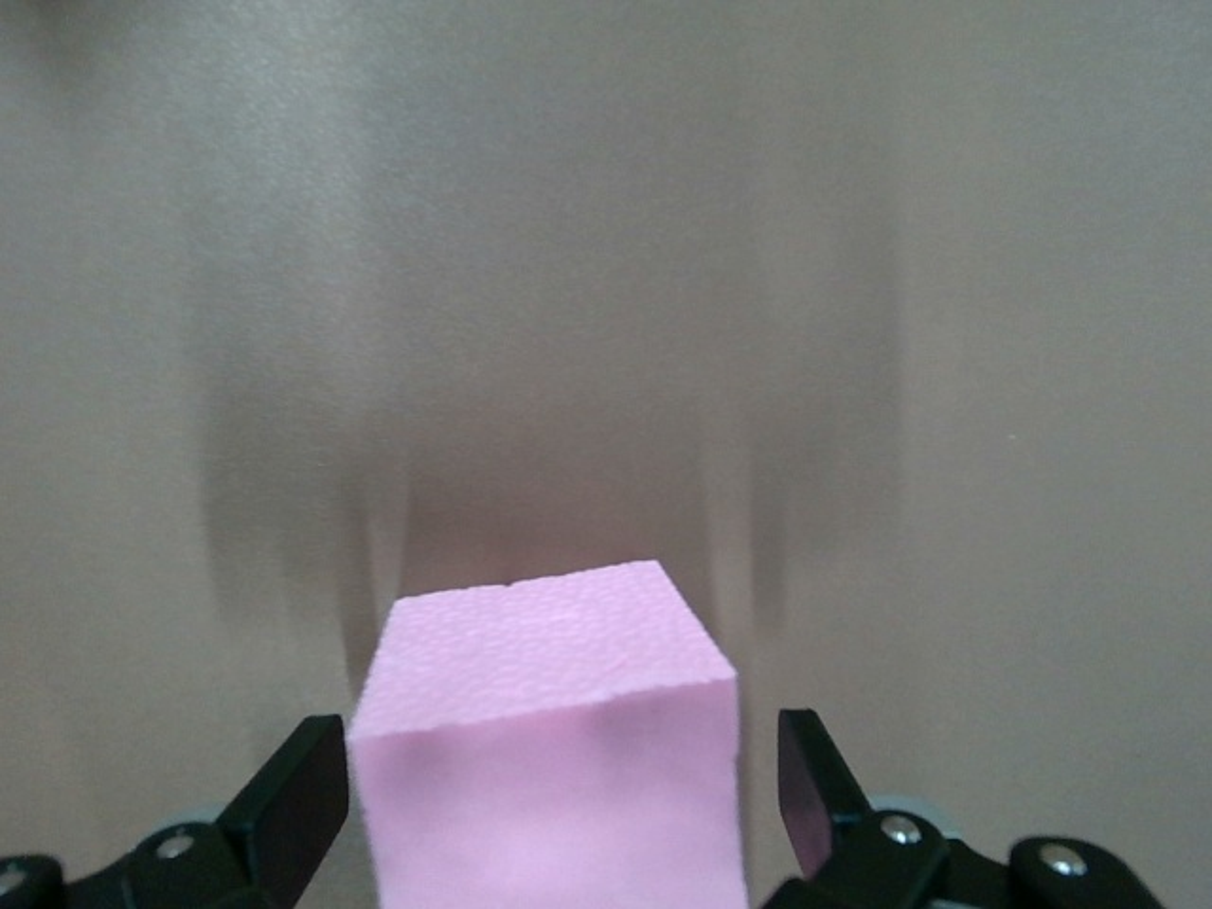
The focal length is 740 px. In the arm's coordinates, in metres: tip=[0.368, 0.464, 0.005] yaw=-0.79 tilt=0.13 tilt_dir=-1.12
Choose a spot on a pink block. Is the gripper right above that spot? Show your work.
Pink block: at (544, 728)
Going straight down, the gripper lands at: (562, 723)
Offset right in the image ≈ -0.005 m
Offset up in the image ≈ 0.026 m
Image right, in the arm's axes = (cos(yaw), sin(yaw)) = (cos(-0.79), sin(-0.79)) = (0.704, -0.710)
Image up, in the arm's axes = (-sin(yaw), cos(yaw)) = (0.710, 0.704)
Move = offset right × image right + offset up × image up = -0.005 × (0.704, -0.710) + 0.026 × (0.710, 0.704) = (0.015, 0.022) m
Goal = tip + move = (0.368, 0.464) + (0.015, 0.022) = (0.383, 0.486) m
Distance to move = √(0.015² + 0.022²) = 0.027 m
Lined up (within 0.02 m)? 0.027 ≥ 0.02, so no
